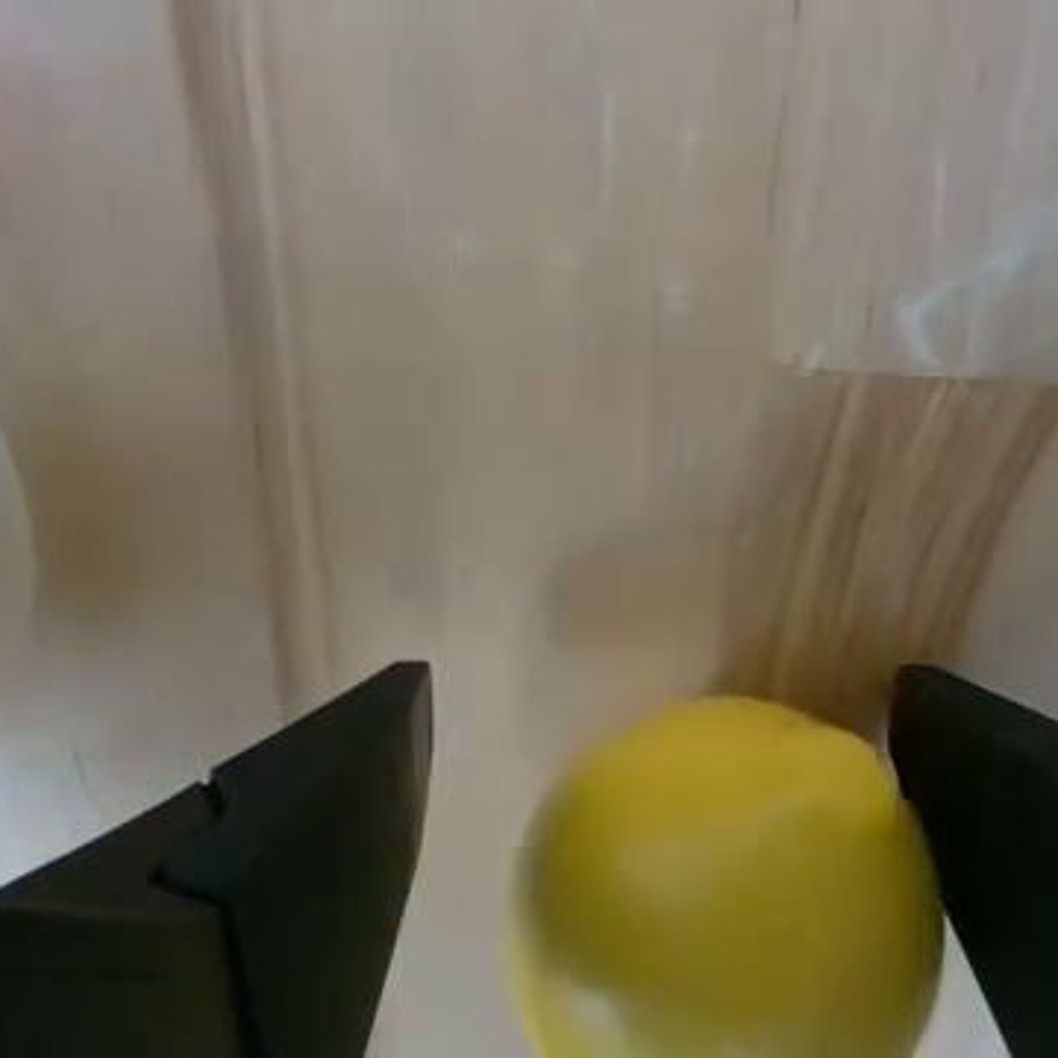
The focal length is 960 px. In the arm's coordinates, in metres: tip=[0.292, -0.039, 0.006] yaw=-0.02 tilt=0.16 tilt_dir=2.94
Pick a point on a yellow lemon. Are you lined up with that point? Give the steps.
Yellow lemon: at (730, 915)
Spot straight below the gripper: (666, 704)
Gap right in the picture ≈ 0.008 m
Gap up in the picture ≈ -0.011 m
Picture right, in the arm's axes = (cos(yaw), sin(yaw)) = (cos(-0.02), sin(-0.02)) = (1.000, -0.020)
Picture up, in the arm's axes = (-sin(yaw), cos(yaw)) = (0.020, 1.000)
Move = gap right × picture right + gap up × picture up = 0.008 × (1.000, -0.020) + (-0.011) × (0.020, 1.000) = (0.008, -0.011) m
New position = tip + move = (0.292, -0.039) + (0.008, -0.011) = (0.300, -0.050) m
Length of the move = √(0.008² + (-0.011)²) = 0.014 m
Lined up (within 0.02 m)? 0.014 < 0.02, so yes
